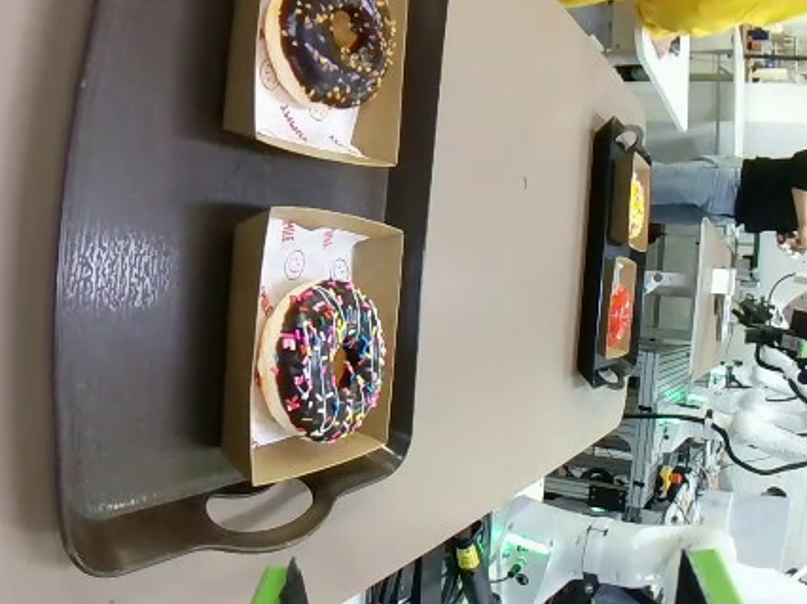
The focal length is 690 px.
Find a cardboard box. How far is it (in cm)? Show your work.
Position in the image: (285, 459)
Edges: (300, 476), (321, 211)
Span in the image = sqrt((321 - 300)^2 + (476 - 211)^2) = 266 px
Actual span: about 15.1 cm
Distance = focal length * actual span / span in the image = 690 * 15.1 / 266 = 39.2 cm
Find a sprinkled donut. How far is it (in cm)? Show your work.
Position in the image: (326, 317)
Edges: (321, 283), (321, 440)
Span in the image = 440 - 283 = 157 px
Actual span: about 8.7 cm
Distance = focal length * actual span / span in the image = 690 * 8.7 / 157 = 38.2 cm
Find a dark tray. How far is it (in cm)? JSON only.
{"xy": [158, 184], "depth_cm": 29.6}
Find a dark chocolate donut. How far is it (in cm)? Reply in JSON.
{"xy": [336, 74], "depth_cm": 34.7}
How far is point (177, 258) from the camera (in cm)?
31.3
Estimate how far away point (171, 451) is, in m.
0.321
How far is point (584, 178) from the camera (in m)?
0.897
